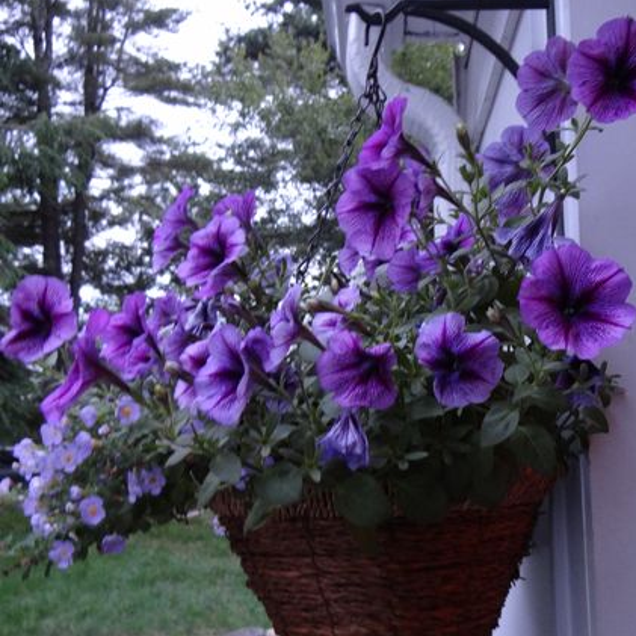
farther object (the purple petunia flower located at (576, 301) | the black metal bracket located at (452, 20)): the black metal bracket
larger camera distance the hanging chain located at (342, 163) or the hanging basket located at (387, 629): the hanging chain
pixel (600, 479) distance from lens: 1.34 metres
measured depth of pixel (321, 615): 1.31 metres
